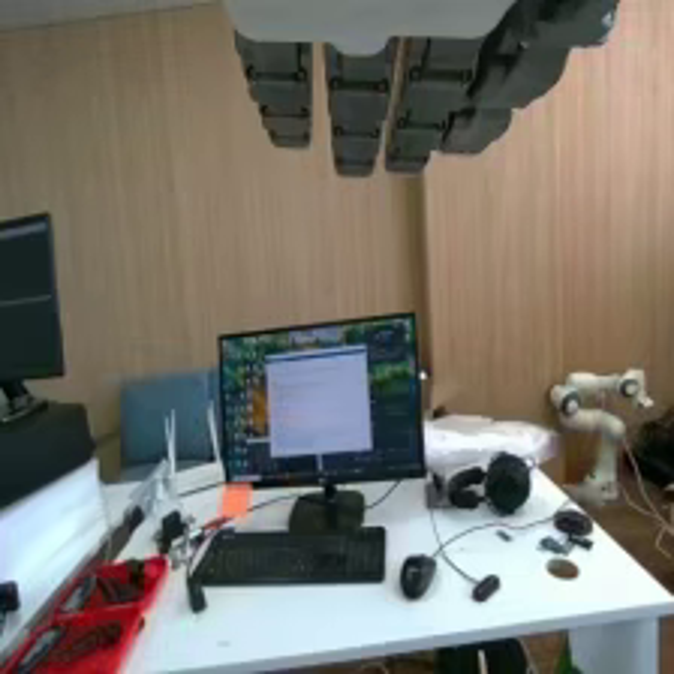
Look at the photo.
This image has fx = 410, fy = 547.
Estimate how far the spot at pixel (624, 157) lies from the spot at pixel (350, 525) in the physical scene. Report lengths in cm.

Around 262.0 cm.

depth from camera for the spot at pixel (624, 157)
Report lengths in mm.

Around 2564 mm.

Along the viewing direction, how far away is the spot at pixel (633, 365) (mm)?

Around 2646 mm.

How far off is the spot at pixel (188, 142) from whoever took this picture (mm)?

Around 2579 mm.

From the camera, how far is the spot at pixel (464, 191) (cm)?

Around 245.0 cm.

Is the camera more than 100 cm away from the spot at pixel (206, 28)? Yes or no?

Yes.

